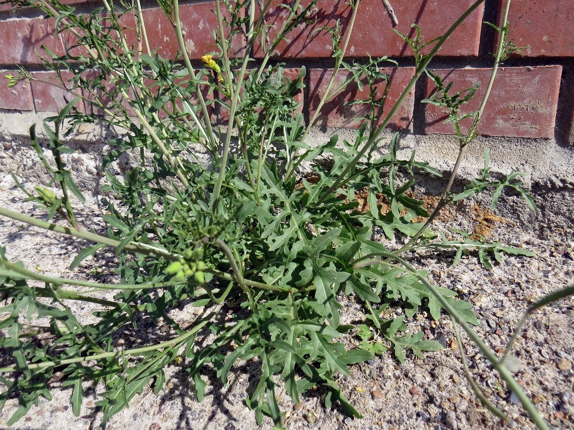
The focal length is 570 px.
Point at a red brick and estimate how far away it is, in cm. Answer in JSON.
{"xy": [505, 101], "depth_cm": 53.6}
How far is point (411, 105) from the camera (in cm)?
56.9
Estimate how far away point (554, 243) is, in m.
0.56
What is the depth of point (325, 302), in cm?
44.4
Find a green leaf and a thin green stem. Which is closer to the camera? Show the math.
Green leaf: at (77, 396), depth ≈ 43.9 cm
Thin green stem: at (472, 381), depth ≈ 34.3 cm
Compare the depths: 34.3 < 43.9
Answer: thin green stem
